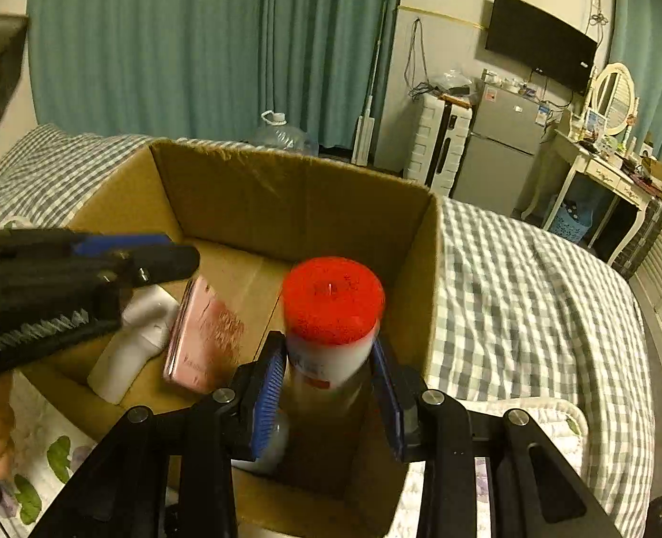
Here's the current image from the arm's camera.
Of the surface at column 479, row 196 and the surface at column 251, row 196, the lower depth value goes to the surface at column 251, row 196.
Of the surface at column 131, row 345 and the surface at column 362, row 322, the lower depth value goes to the surface at column 362, row 322.
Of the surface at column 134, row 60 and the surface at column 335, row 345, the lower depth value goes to the surface at column 335, row 345.
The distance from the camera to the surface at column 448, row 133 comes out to 50.3 inches.
